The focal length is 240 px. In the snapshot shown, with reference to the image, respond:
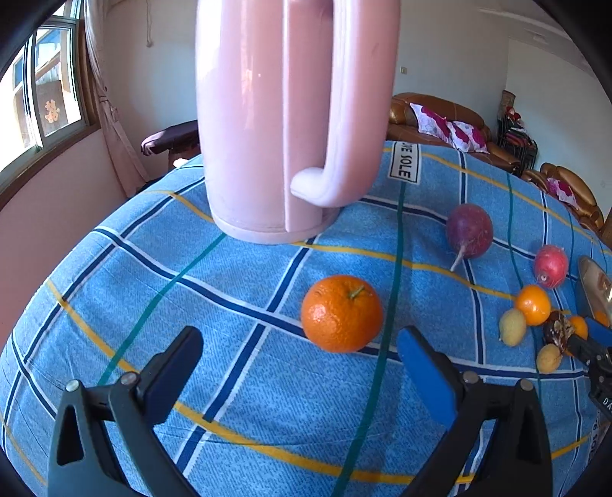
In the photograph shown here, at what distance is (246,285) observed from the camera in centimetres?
16.7

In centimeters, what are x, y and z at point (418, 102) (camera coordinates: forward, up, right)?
(184.5, 171.5, 128.6)

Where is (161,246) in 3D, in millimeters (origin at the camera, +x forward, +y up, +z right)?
(179, 13, -120)

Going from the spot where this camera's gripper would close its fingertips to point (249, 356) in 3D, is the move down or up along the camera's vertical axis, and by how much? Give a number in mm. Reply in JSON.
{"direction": "down", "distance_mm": 22}

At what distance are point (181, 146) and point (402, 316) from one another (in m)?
1.675

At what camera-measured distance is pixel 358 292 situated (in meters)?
0.124

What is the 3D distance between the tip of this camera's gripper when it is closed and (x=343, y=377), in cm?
4.2

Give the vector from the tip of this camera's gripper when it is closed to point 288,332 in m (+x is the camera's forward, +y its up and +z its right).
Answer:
(0.012, -0.009, -0.006)

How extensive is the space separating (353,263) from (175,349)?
0.141m

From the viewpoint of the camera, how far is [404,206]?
0.225 m

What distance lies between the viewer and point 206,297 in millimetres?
155

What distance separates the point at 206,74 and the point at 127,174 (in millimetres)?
1954

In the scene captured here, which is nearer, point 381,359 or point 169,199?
point 381,359

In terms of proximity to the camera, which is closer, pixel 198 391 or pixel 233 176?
pixel 198 391

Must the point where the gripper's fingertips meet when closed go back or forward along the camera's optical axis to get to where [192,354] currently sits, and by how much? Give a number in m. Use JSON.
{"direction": "back", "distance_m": 0.040}

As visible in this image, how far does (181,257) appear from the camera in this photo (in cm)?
17.9

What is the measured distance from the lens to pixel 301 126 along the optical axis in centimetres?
12.9

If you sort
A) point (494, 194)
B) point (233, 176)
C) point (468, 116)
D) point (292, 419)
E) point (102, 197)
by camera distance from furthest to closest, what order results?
point (468, 116) > point (102, 197) > point (494, 194) > point (233, 176) > point (292, 419)

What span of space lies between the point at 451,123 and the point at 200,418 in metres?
2.854

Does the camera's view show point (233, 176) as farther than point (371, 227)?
No

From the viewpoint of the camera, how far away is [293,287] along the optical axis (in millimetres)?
167

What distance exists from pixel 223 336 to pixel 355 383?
0.085 m

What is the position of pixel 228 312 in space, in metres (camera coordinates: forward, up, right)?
(0.150, -0.034, -0.047)

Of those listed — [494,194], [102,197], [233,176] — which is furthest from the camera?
[102,197]

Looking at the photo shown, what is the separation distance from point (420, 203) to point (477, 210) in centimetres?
6.7

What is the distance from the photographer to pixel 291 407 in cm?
10.9

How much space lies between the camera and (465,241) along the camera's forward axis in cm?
16.8
